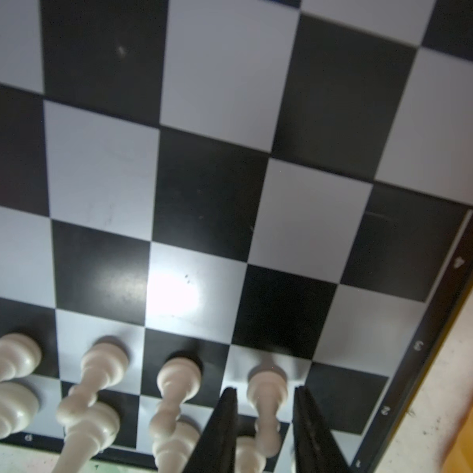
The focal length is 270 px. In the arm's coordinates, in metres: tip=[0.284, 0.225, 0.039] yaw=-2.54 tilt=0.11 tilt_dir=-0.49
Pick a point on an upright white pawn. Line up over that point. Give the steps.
Upright white pawn: at (267, 409)
Where the gripper would land: (262, 401)
Offset right in the image ≈ 0.002 m
Offset up in the image ≈ -0.001 m
Image right, in the arm's axes = (cos(yaw), sin(yaw)) = (cos(-2.54), sin(-2.54)) = (-0.824, -0.566)
Image up, in the arm's axes = (-sin(yaw), cos(yaw)) = (0.566, -0.824)
Move = offset right * image right + offset up * image up = 0.002 * (-0.824, -0.566) + (-0.001) * (0.566, -0.824) = (-0.002, 0.000) m
Goal = tip + move = (0.284, 0.225) + (-0.002, 0.000) = (0.282, 0.225) m
Distance to move = sqrt((-0.002)^2 + 0.000^2) = 0.002 m
Already lined up (within 0.02 m)? 0.002 < 0.02, so yes
